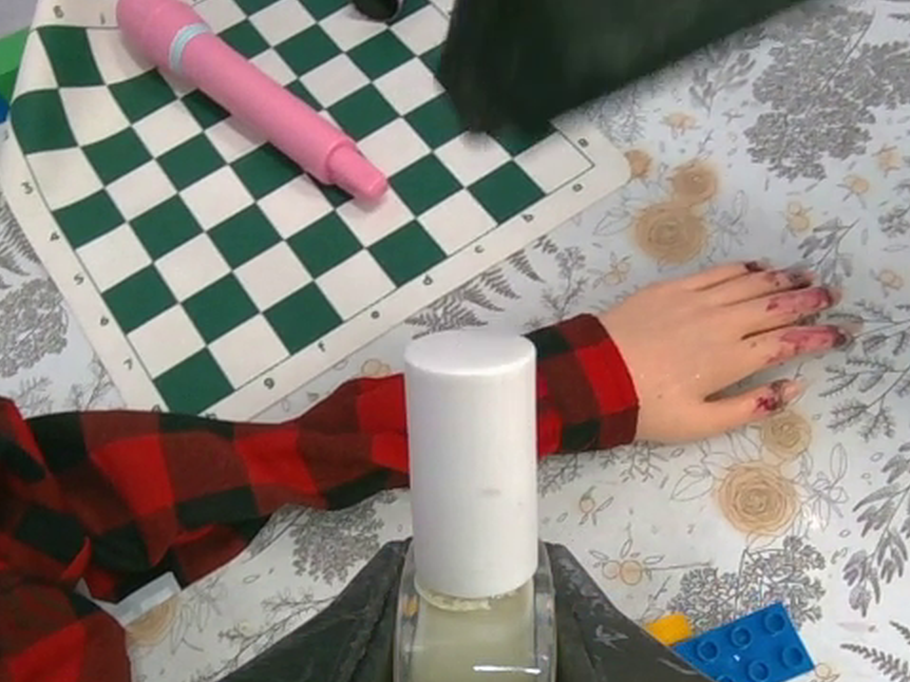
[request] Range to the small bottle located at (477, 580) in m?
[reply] Looks like 0.097 m.
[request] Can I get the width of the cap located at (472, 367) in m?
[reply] My estimate is 0.015 m.
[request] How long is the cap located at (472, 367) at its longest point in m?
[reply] I make the cap located at (472, 367) about 0.031 m.
